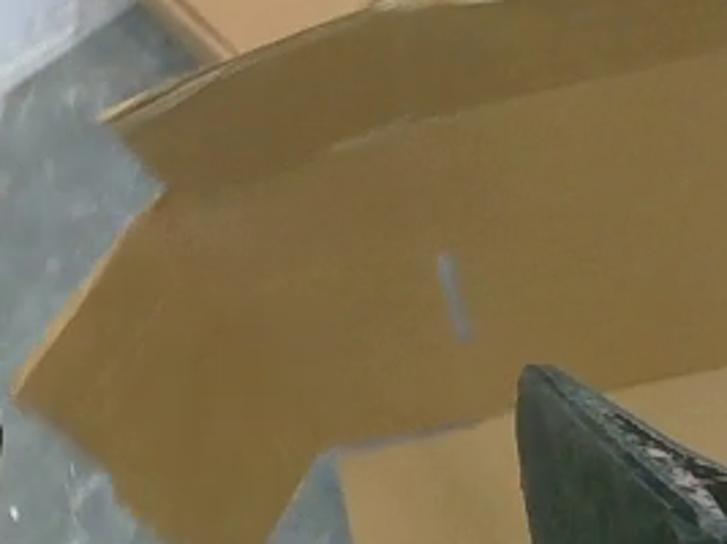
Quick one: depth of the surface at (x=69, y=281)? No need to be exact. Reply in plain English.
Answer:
The surface at (x=69, y=281) is at a depth of 21 inches.
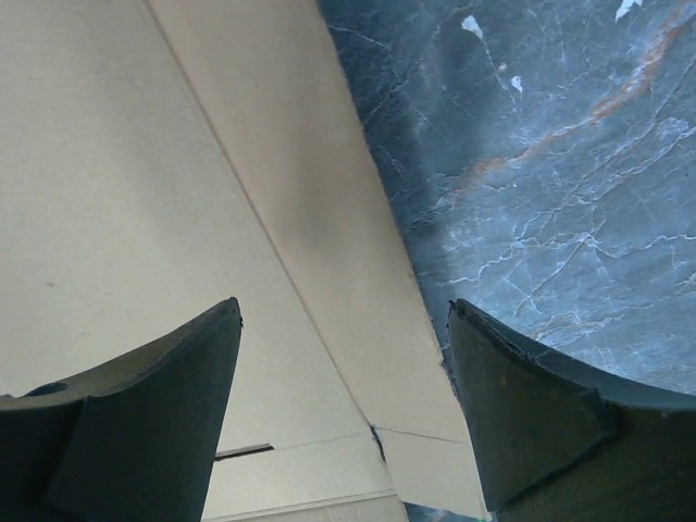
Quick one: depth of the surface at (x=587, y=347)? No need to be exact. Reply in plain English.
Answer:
The surface at (x=587, y=347) is at a depth of 8 inches.
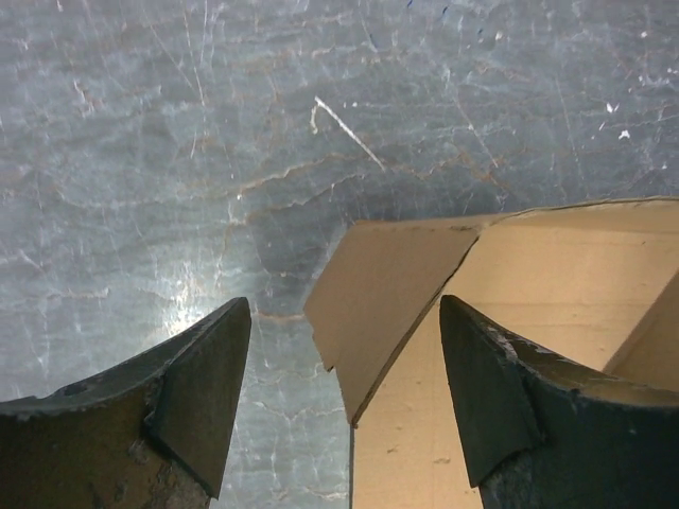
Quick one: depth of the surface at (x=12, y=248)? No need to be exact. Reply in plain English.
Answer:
The surface at (x=12, y=248) is at a depth of 10 inches.
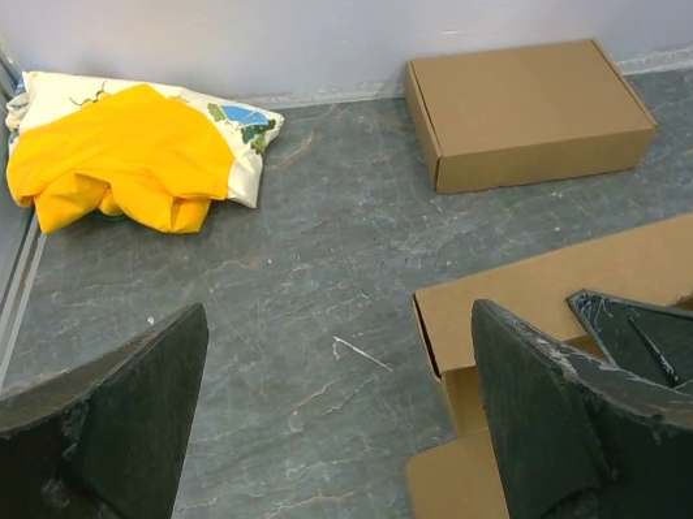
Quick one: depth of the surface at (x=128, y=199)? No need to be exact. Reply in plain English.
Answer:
The surface at (x=128, y=199) is at a depth of 21 inches.
